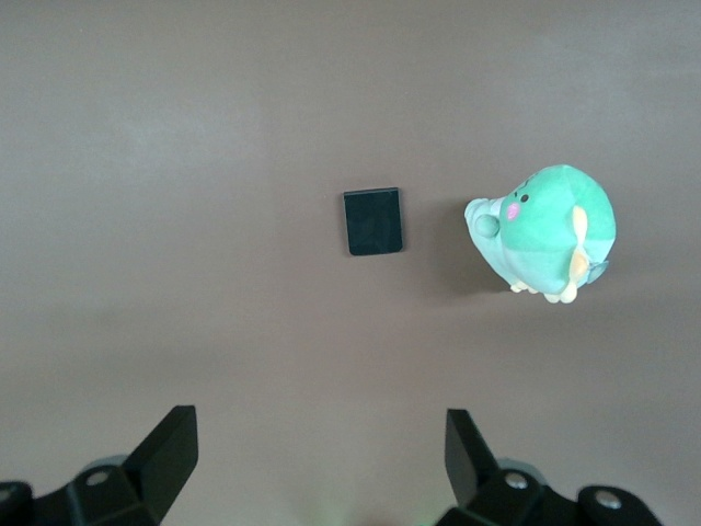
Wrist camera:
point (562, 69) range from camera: 0.522 metres
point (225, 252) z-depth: 0.583 metres
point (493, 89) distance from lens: 0.529 metres
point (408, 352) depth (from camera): 0.603 metres
